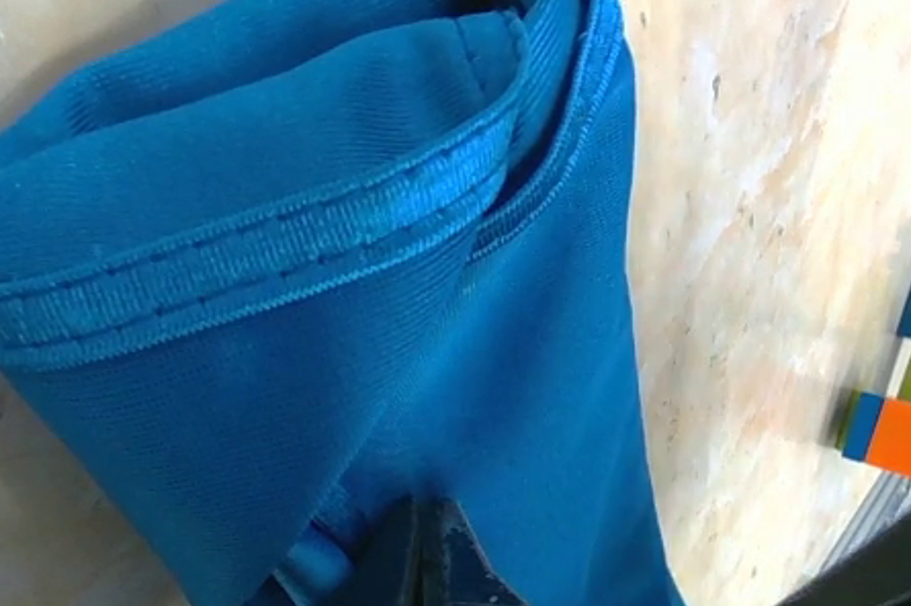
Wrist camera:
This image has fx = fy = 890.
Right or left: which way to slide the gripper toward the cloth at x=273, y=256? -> Confirmed: left.
